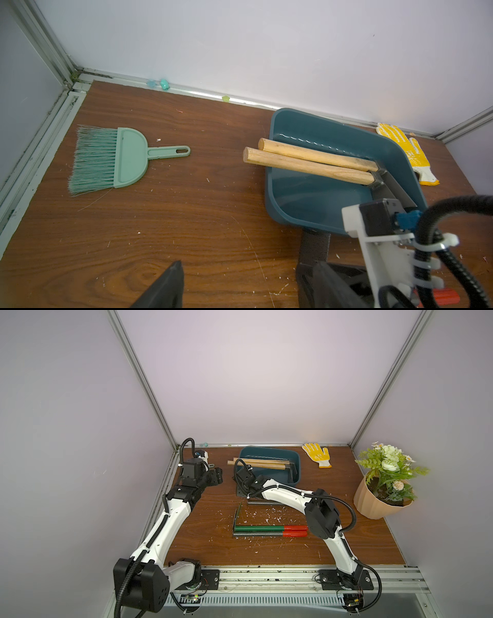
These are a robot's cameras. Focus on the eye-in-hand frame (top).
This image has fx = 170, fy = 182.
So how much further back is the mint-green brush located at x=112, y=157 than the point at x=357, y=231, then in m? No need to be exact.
roughly 0.14 m
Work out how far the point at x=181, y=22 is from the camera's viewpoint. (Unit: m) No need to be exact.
roughly 0.34 m
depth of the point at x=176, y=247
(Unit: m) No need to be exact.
roughly 0.28 m
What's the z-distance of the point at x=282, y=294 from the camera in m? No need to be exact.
roughly 0.29 m
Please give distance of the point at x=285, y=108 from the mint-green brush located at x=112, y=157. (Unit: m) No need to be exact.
roughly 0.35 m
